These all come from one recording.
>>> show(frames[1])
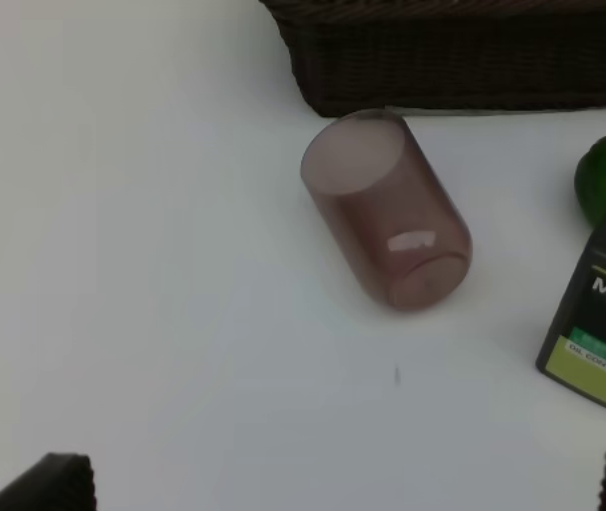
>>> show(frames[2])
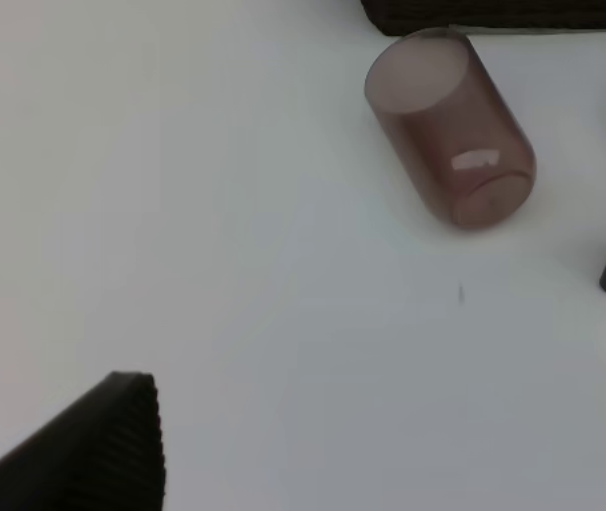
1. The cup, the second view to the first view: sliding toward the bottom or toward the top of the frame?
Toward the bottom.
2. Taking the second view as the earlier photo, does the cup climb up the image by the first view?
No.
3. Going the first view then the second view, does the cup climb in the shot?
Yes.
